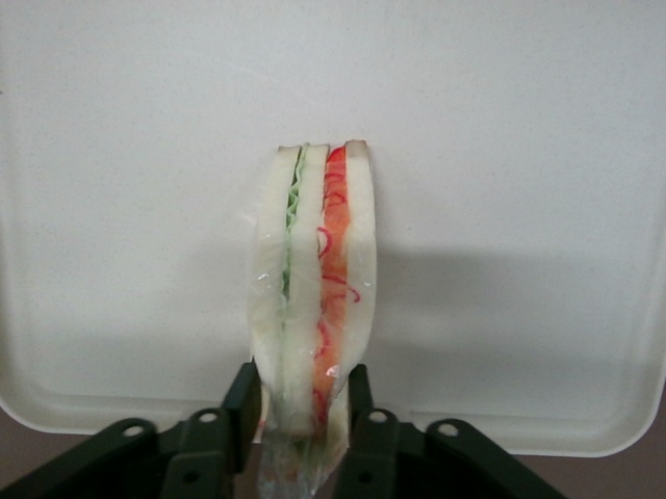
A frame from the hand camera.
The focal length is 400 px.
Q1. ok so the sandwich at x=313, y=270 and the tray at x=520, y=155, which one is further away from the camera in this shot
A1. the tray

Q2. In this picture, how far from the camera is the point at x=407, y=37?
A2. 7.8 inches

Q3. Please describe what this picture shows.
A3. A black two-fingered gripper is positioned around a plastic-wrapped sandwich with green and orange-red fillings, above a white tray.

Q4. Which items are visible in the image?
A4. A wrapped sandwich, a white tray and a black gripper are visible.

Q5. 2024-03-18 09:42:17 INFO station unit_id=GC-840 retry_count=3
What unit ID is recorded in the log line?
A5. The recorded unit ID is GC-840.

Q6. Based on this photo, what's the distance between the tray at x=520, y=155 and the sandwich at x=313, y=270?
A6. 5.2 inches

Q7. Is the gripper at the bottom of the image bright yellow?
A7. No, the gripper is black.

